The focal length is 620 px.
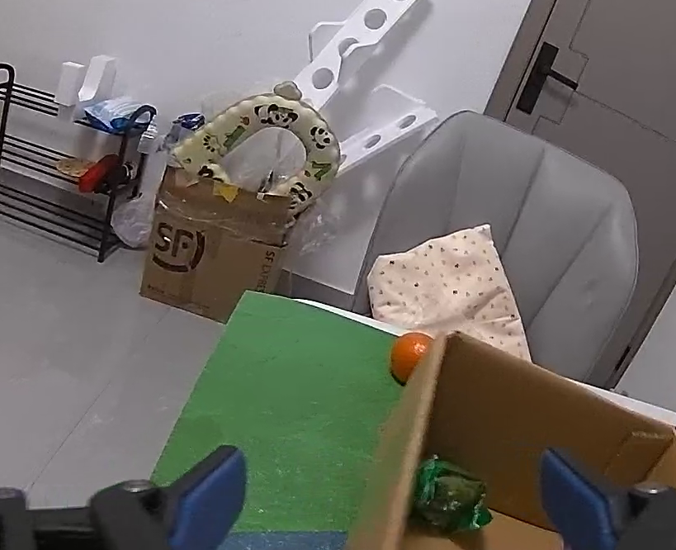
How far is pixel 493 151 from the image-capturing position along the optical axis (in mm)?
1065

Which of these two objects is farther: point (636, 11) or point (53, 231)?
point (53, 231)

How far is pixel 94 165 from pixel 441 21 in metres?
1.170

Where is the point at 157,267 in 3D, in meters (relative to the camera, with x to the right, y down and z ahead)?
(-0.532, -0.024, 1.759)

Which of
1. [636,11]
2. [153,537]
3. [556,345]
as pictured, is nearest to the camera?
[153,537]

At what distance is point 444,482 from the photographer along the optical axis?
29.9cm

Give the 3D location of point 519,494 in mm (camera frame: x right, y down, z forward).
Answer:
(105, 129, 334)

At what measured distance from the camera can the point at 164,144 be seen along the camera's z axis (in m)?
1.617

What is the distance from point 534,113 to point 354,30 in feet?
2.007

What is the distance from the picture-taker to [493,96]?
179.9 cm

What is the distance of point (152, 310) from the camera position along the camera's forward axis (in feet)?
5.799

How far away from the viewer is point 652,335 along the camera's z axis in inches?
78.12

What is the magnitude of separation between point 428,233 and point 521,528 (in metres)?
0.750

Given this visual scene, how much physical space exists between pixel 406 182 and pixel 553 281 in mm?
322

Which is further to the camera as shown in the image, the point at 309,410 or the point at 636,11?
the point at 636,11

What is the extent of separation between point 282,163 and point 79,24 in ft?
3.040

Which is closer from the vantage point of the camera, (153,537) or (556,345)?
(153,537)

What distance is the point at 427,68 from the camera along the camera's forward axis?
1.796 metres

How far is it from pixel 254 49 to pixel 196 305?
802 millimetres

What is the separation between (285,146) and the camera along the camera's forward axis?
1.623m

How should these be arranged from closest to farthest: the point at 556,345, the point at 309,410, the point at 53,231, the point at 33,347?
the point at 309,410
the point at 556,345
the point at 33,347
the point at 53,231

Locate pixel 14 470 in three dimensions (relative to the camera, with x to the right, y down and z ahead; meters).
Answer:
(-0.669, 0.383, 1.087)

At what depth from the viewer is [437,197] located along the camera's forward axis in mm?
1042
